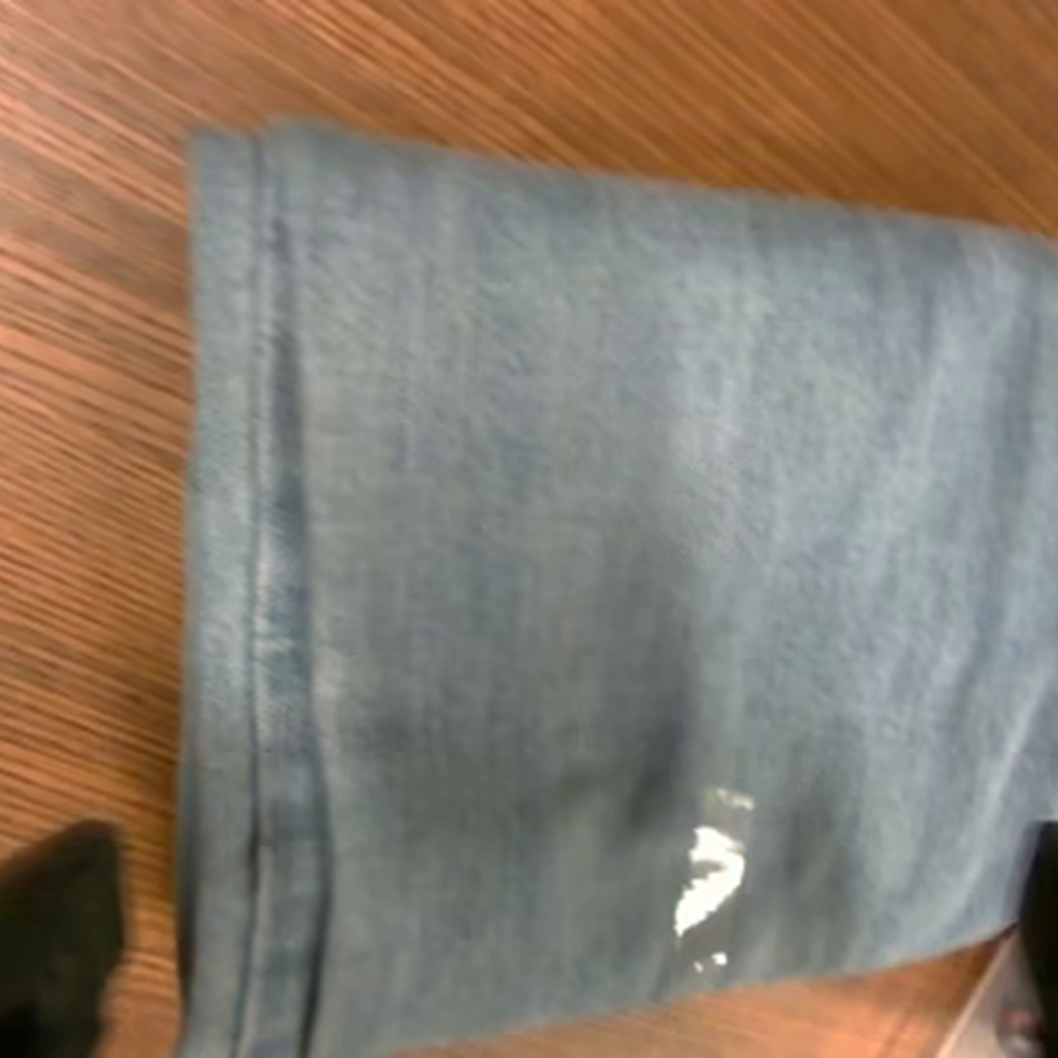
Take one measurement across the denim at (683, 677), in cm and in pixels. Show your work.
Real size: about 16.1 cm
Edges: (678, 995), (693, 190)
Size in pixels = sqrt((693 - 678)^2 + (995 - 190)^2) = 805 px
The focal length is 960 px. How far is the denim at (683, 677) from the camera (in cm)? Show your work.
Distance from the camera = focal length * real size / size in pixels = 960 * 16.1 / 805 = 19.2 cm
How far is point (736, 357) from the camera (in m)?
0.18
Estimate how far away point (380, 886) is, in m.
0.17
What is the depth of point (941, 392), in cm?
19.0
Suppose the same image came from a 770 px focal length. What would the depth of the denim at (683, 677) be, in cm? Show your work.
Distance from the camera = focal length * real size / size in pixels = 770 * 16.1 / 805 = 15.4 cm
